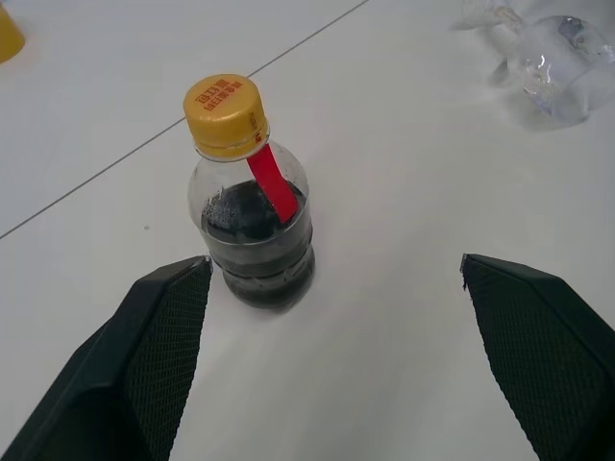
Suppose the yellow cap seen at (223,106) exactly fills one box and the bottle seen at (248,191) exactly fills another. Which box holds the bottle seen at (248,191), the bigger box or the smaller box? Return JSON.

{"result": "the bigger box"}

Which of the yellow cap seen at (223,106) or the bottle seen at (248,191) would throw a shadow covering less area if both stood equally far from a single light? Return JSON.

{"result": "the yellow cap"}

